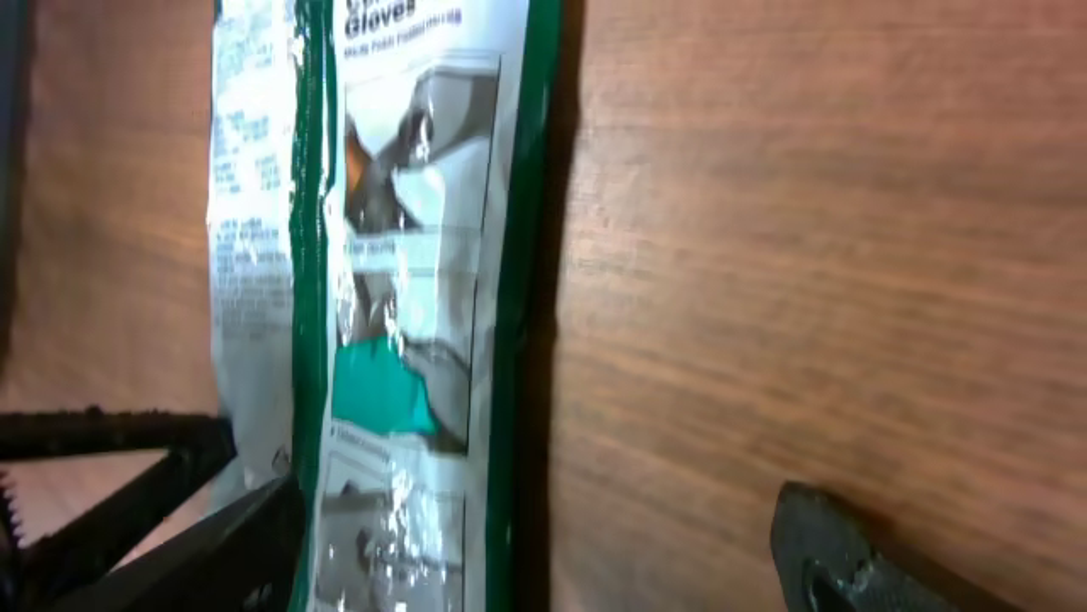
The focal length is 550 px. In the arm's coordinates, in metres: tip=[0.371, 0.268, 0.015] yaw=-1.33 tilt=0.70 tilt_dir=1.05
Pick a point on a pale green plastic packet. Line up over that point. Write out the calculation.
Pale green plastic packet: pixel (428, 73)
Spot straight below the gripper: (603, 471)
Gap right in the picture ≈ -0.037 m
Gap up in the picture ≈ 0.088 m
Picture right, in the arm's axes = (cos(yaw), sin(yaw)) = (cos(-1.33), sin(-1.33)) = (0.238, -0.971)
Picture up, in the arm's axes = (-sin(yaw), cos(yaw)) = (0.971, 0.238)
Move = gap right · picture right + gap up · picture up = -0.037 · (0.238, -0.971) + 0.088 · (0.971, 0.238) = (0.077, 0.057) m
Target = tip + move = (0.371, 0.268) + (0.077, 0.057) = (0.448, 0.325) m
Length of the move = √(0.077² + 0.057²) = 0.096 m
Lined up to begin with (within 0.02 m)? 0.096 ≥ 0.02, so no
